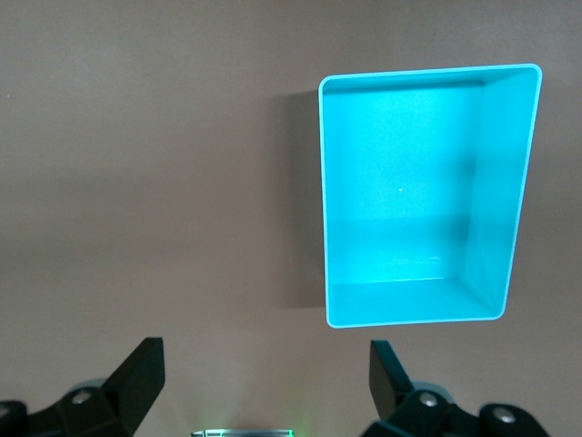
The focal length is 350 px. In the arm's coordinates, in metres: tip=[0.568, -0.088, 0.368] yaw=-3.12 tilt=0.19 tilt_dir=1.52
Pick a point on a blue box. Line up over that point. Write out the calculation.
Blue box: at (425, 147)
Going straight down, the gripper lands at: (285, 186)
Gap right in the image ≈ 0.196 m
Gap up in the image ≈ 0.054 m
Image right, in the arm's axes = (cos(yaw), sin(yaw)) = (cos(-3.12), sin(-3.12)) = (-1.000, -0.022)
Image up, in the arm's axes = (-sin(yaw), cos(yaw)) = (0.022, -1.000)
Move = gap right × image right + gap up × image up = 0.196 × (-1.000, -0.022) + 0.054 × (0.022, -1.000) = (-0.195, -0.058) m
Goal = tip + move = (0.568, -0.088) + (-0.195, -0.058) = (0.373, -0.146) m
Distance to move = √((-0.195)² + (-0.058)²) = 0.203 m
Already lined up (within 0.02 m)? 0.203 ≥ 0.02, so no
